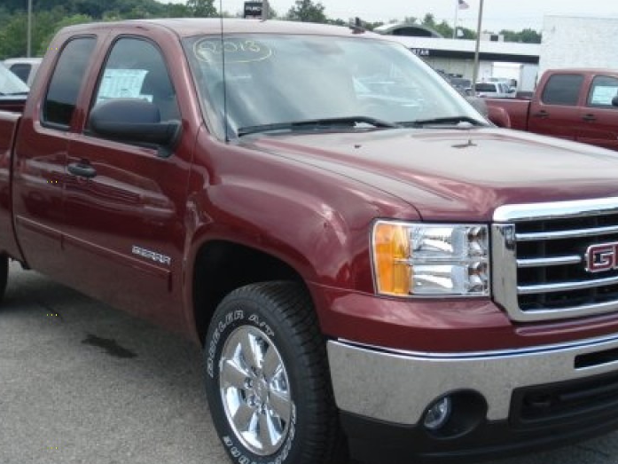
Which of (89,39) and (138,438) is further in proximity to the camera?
(89,39)

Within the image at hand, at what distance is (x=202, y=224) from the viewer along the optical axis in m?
3.87

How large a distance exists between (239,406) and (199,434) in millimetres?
539

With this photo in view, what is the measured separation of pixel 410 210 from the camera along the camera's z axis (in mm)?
3143

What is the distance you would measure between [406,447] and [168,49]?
7.52 feet

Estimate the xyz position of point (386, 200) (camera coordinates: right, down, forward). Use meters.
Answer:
(0.26, -0.11, 3.19)

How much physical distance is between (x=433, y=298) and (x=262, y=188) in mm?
865

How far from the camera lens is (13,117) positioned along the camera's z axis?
5530mm

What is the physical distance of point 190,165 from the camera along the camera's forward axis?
4042mm

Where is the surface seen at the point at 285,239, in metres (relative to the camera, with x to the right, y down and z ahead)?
(-0.09, 0.03, 3.42)

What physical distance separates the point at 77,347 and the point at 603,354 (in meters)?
3.31

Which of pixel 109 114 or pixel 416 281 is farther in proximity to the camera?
pixel 109 114

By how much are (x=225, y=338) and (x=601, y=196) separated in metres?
1.56

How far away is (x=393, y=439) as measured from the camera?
319 centimetres

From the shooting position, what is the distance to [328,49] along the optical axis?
4803 mm

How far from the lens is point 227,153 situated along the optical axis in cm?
389

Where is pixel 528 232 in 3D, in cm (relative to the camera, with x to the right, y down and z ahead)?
(75, 0, 319)

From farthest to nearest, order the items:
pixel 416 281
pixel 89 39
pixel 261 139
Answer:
pixel 89 39, pixel 261 139, pixel 416 281

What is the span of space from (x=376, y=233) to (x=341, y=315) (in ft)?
0.99

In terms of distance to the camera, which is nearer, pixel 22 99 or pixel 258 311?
pixel 258 311

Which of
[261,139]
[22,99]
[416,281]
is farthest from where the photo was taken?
[22,99]

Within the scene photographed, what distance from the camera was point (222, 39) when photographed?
440 centimetres

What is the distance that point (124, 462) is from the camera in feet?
12.8
